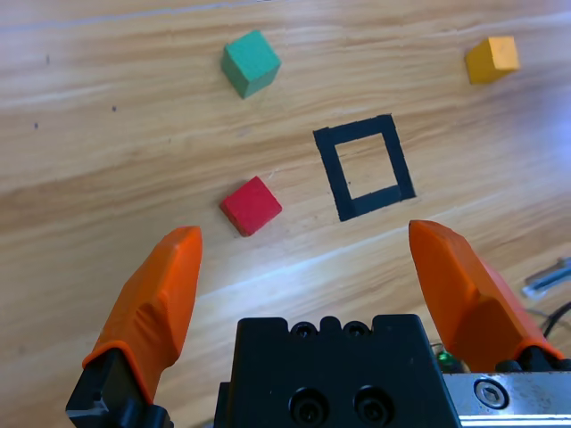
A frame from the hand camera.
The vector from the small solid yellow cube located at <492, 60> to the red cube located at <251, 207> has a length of 342 mm.
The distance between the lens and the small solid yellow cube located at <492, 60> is 411 mm.
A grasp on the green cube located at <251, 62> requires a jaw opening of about 53 mm.
